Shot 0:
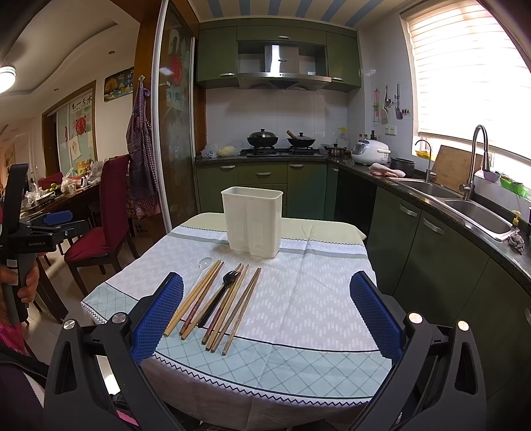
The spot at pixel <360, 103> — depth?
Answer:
181.3 cm
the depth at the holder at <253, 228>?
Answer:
48.6 cm
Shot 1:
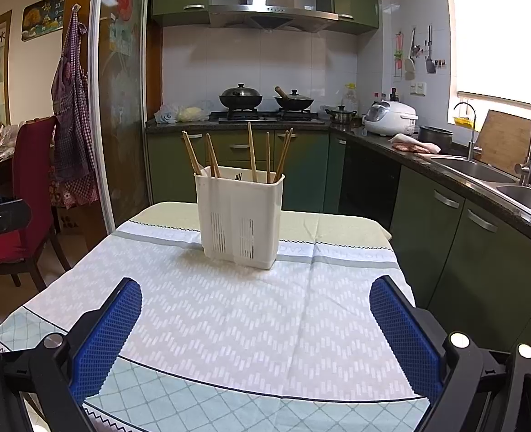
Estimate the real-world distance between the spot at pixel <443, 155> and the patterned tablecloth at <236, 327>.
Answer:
120.8 cm
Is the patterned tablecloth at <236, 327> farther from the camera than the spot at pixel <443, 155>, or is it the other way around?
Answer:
The spot at pixel <443, 155>
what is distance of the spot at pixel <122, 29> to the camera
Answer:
113.8 cm
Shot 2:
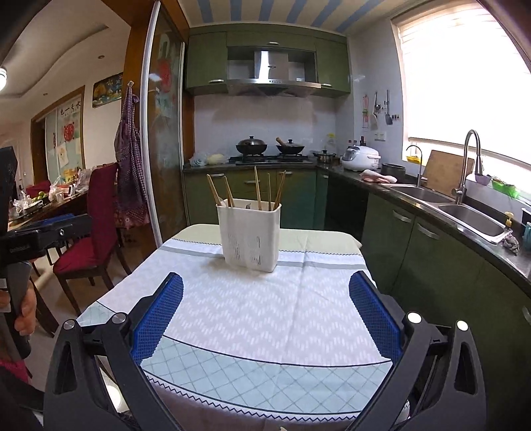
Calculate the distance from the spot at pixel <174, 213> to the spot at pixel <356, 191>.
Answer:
139.8 cm
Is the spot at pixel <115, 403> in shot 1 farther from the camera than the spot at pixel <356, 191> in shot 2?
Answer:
No
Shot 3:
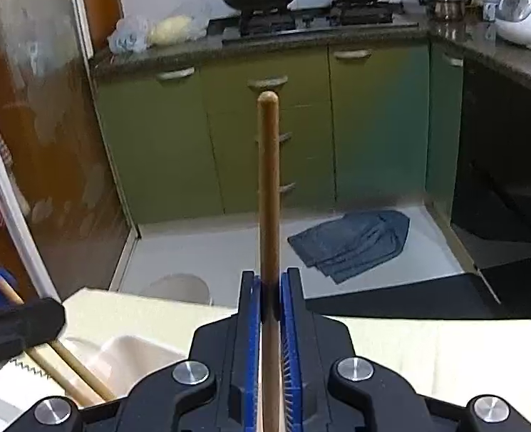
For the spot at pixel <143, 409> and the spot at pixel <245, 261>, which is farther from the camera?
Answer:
The spot at pixel <245, 261>
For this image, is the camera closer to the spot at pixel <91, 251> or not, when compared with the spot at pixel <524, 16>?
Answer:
No
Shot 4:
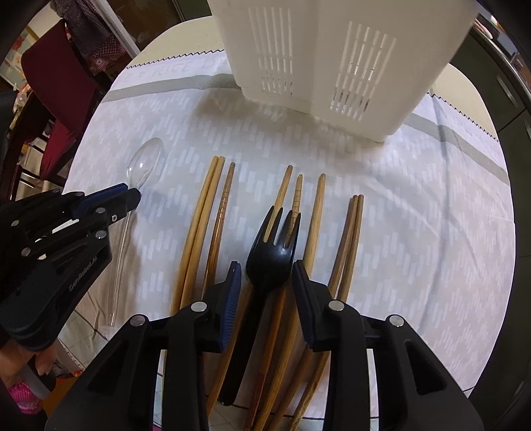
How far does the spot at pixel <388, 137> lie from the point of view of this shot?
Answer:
14.0 cm
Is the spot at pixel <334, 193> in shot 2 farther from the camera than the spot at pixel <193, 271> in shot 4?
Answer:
Yes
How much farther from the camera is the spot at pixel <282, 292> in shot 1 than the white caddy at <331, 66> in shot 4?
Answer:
33.8 cm
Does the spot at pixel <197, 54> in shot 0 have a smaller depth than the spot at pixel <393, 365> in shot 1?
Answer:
No
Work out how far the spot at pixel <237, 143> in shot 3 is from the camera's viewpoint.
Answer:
167.0 cm
